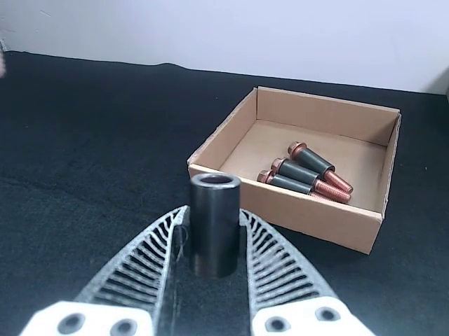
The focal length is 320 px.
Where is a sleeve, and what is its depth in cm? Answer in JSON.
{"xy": [215, 223], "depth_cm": 11.4}
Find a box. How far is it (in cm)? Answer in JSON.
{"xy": [309, 211], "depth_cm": 24.9}
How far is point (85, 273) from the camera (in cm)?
26.1
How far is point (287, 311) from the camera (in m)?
0.078
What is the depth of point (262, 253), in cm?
10.4
